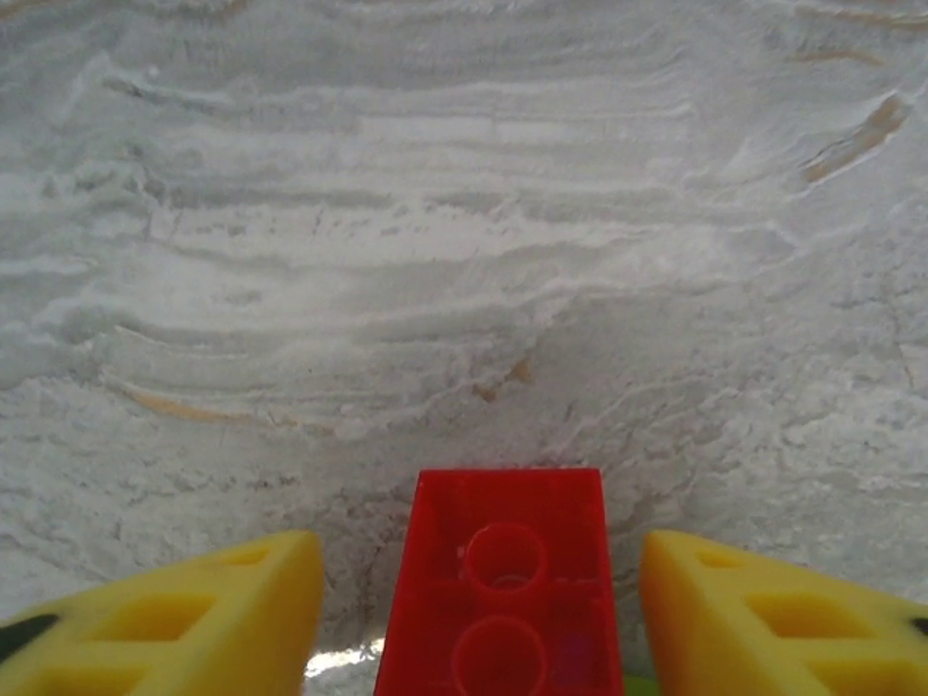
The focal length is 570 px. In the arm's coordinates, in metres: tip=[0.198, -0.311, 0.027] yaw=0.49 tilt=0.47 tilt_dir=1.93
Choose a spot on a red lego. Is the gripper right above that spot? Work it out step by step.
Red lego: pixel (503, 608)
Where the gripper would land: (479, 562)
Offset right in the image ~ 0.003 m
Offset up in the image ~ -0.003 m
Image right, in the arm's axes = (cos(yaw), sin(yaw)) = (cos(0.49), sin(0.49)) = (0.882, 0.471)
Image up, in the arm's axes = (-sin(yaw), cos(yaw)) = (-0.471, 0.882)
Move = offset right * image right + offset up * image up = 0.003 * (0.882, 0.471) + (-0.003) * (-0.471, 0.882) = (0.004, -0.001) m
Goal = tip + move = (0.198, -0.311) + (0.004, -0.001) = (0.202, -0.312) m
Distance to move = sqrt(0.004**2 + (-0.001)**2) = 0.004 m
Lined up (within 0.02 m)? 0.004 < 0.02, so yes
